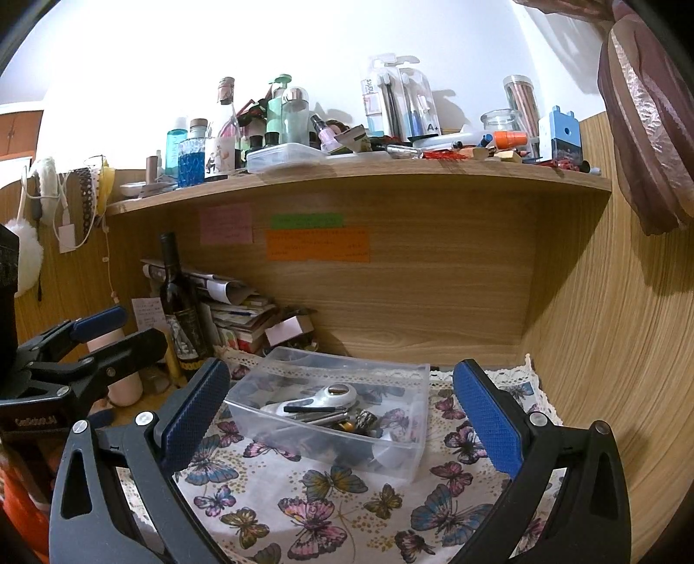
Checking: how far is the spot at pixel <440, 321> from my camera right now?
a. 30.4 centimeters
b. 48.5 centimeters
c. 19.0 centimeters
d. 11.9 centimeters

b

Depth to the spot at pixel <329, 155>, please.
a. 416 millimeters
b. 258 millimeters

b

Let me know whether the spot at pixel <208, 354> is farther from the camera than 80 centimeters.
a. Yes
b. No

b

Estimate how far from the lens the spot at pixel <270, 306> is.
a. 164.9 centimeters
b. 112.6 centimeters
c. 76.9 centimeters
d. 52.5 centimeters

d

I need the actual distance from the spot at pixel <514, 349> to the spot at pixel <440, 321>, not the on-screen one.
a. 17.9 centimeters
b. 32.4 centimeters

a

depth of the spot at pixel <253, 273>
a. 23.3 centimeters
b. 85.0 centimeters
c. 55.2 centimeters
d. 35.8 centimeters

c

